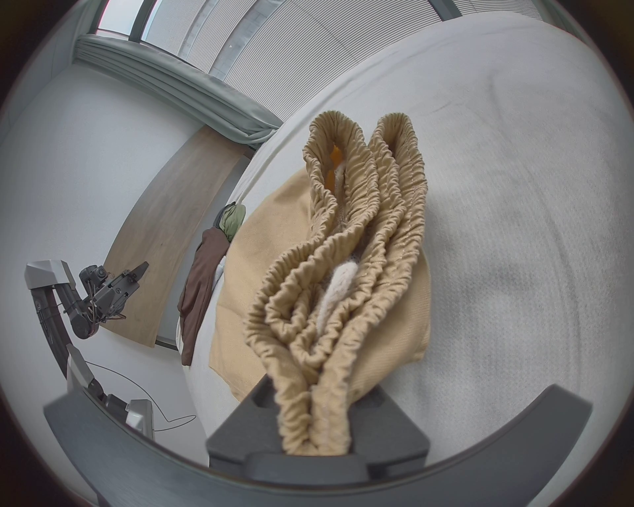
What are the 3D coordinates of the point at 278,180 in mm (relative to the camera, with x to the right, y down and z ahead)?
(-84, -164, 357)

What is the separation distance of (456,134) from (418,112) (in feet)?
0.219

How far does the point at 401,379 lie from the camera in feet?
0.227

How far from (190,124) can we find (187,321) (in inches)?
52.96

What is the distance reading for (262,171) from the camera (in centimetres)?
54.5

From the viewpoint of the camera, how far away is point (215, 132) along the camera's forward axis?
0.990 meters

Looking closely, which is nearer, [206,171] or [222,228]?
[222,228]

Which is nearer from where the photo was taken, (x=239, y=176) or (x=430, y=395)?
(x=430, y=395)

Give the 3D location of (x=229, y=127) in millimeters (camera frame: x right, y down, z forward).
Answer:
(-604, -881, 945)

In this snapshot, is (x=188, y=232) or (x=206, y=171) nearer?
(x=188, y=232)

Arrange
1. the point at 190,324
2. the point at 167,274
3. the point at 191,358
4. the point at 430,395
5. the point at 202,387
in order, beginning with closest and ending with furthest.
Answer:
the point at 430,395 < the point at 202,387 < the point at 191,358 < the point at 190,324 < the point at 167,274

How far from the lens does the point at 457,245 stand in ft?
0.247

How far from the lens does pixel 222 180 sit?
1002 mm

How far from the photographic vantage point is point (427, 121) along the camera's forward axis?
11.9cm

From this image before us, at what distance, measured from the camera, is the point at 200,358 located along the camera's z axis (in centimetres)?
28.9

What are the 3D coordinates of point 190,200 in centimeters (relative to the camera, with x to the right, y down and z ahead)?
(-74.9, -32.1, 84.7)

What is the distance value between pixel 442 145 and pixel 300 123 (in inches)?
20.55

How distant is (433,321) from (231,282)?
0.163m

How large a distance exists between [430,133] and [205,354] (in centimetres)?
47.2

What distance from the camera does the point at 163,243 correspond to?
2.349 ft

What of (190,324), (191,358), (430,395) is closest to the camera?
(430,395)

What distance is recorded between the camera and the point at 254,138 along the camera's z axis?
3.428ft

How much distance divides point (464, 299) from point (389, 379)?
0.184 feet
